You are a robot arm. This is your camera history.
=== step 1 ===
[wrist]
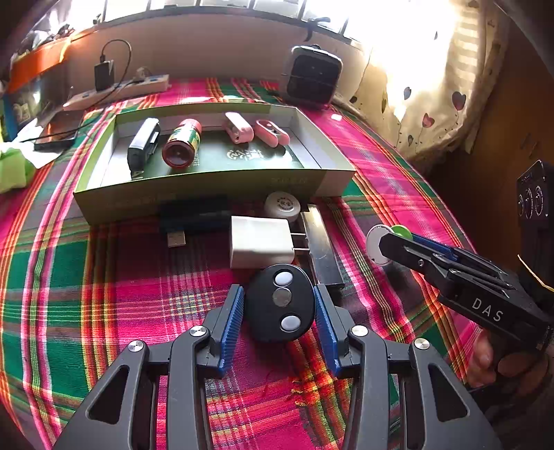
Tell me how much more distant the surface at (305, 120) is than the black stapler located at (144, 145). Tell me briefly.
9.0 cm behind.

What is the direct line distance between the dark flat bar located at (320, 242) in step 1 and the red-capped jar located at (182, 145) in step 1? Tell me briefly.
Roughly 14.2 cm.

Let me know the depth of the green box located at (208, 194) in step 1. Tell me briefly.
Estimated at 14.9 cm.

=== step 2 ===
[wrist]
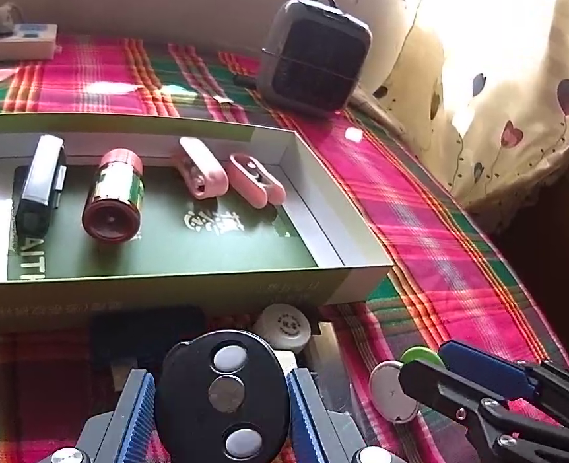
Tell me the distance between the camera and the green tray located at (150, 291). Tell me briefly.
Looks like 16.5 cm.

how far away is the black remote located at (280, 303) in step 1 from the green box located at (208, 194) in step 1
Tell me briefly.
~9.2 cm

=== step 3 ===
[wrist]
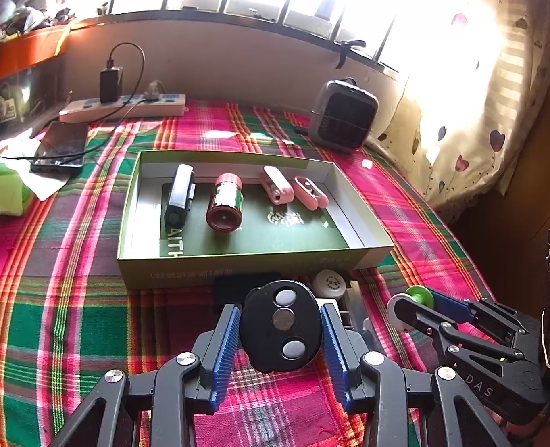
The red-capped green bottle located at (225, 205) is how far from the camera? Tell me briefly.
20.3 cm.

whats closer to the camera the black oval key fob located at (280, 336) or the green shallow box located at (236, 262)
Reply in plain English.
The black oval key fob, by the look of it.

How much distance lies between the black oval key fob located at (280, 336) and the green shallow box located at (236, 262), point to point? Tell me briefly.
About 7.3 cm.

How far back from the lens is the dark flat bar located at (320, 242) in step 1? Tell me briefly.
Estimated at 15.7 cm.

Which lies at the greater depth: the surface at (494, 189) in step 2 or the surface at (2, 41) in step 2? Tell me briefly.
Farther: the surface at (494, 189) in step 2

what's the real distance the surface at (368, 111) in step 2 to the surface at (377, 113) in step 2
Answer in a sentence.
It's about 1.5 cm.

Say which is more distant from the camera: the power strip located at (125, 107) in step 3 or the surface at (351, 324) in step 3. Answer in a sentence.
The farther one is the power strip located at (125, 107) in step 3.

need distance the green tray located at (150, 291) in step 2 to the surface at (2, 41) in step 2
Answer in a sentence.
It's about 37.4 cm.

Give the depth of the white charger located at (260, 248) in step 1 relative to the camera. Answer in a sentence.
That's 12.9 cm.

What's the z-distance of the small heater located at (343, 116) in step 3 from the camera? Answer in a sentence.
That's 41.9 cm.

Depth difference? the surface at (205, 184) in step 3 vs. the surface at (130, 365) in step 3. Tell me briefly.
Around 14.8 cm deeper.

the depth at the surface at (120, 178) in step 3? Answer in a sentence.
It's 23.8 cm away.

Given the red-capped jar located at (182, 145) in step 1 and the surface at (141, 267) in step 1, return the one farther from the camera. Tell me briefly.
the red-capped jar located at (182, 145) in step 1

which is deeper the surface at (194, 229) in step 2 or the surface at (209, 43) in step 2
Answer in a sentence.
The surface at (209, 43) in step 2 is the farther one.

